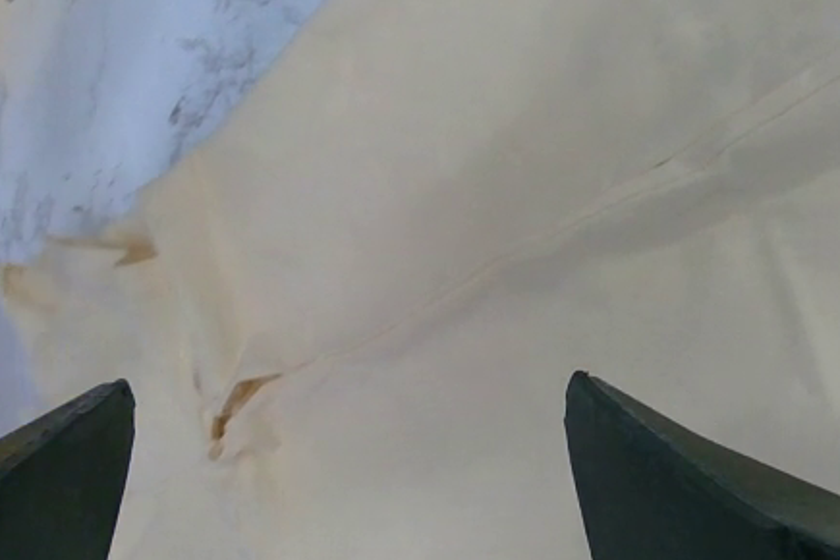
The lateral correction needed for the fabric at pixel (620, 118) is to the right.
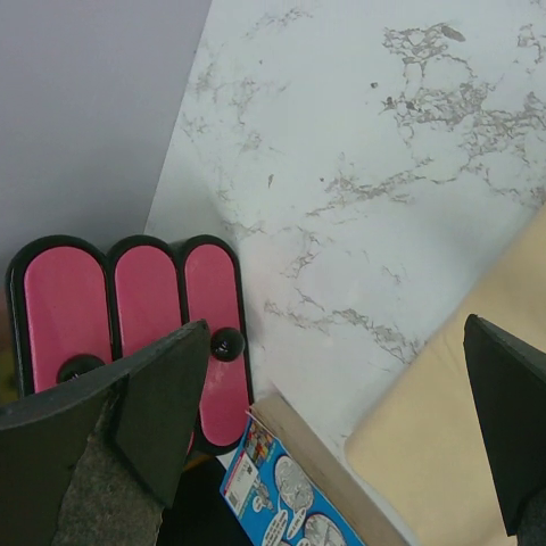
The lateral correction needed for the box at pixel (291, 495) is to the left.
